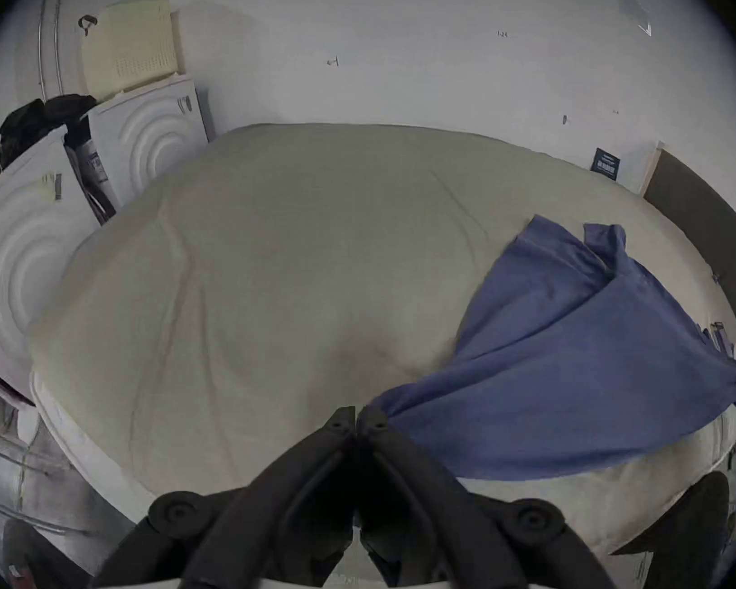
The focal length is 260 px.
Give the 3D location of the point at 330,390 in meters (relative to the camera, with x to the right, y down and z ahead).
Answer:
(-0.030, 0.078, 0.197)

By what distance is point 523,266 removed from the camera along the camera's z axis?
0.274 metres

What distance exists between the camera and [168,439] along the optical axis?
0.157 meters

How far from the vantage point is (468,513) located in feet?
0.142

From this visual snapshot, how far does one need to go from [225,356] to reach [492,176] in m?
0.597

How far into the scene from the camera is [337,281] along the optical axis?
0.273 meters

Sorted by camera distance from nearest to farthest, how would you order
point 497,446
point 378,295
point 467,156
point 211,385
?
point 497,446 < point 211,385 < point 378,295 < point 467,156

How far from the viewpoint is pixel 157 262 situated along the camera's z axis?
306 millimetres

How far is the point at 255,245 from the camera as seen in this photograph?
316 millimetres

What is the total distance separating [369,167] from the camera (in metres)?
0.482

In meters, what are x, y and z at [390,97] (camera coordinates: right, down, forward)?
(0.094, -0.775, 0.817)

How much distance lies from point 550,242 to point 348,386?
329mm

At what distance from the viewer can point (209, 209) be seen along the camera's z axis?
391mm

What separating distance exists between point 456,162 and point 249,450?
25.82 inches

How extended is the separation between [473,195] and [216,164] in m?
0.647

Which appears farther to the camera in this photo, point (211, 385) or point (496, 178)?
point (496, 178)

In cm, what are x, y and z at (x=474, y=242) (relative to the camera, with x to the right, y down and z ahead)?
(14.3, -7.0, 32.0)

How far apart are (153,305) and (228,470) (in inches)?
9.27

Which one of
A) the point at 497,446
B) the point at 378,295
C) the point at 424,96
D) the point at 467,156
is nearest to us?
the point at 497,446

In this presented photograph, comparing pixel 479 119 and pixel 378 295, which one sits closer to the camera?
pixel 378 295

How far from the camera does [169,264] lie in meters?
0.301

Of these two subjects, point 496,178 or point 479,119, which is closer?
point 496,178

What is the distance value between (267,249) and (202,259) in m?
0.100
